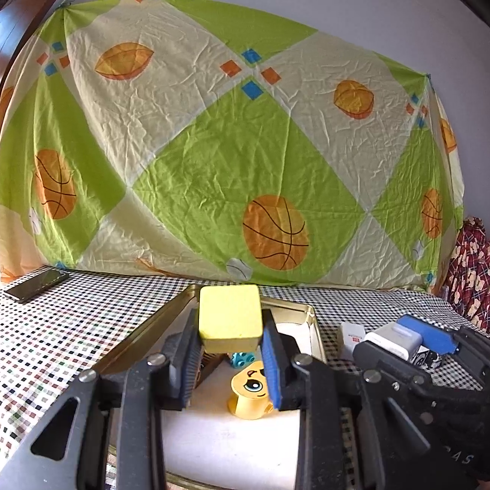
- required jaw opening for the yellow block @ (229, 310): 2.9 cm
- closest to lens, the blue die-like block @ (239, 359) or the yellow block @ (229, 310): the yellow block
